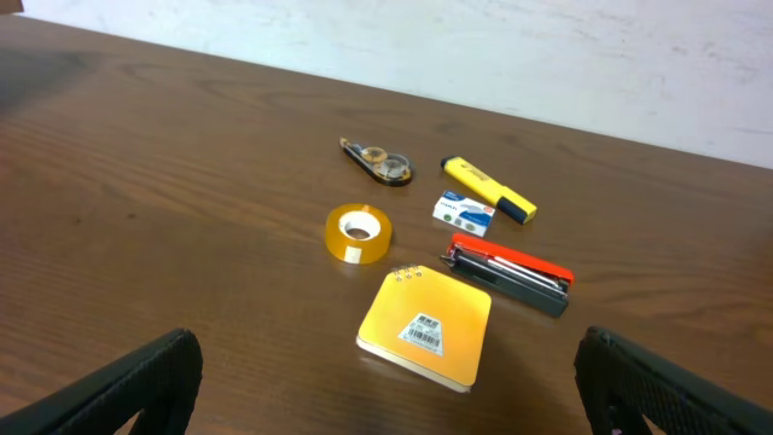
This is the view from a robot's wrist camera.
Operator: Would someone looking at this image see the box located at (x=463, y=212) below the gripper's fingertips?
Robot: no
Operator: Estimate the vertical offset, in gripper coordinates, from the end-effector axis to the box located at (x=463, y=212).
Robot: 78 mm down
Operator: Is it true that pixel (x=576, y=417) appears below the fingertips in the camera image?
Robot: yes
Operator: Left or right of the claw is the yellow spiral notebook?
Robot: right
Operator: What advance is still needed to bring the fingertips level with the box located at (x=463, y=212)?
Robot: 264 mm
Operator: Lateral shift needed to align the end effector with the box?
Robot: 73 mm right
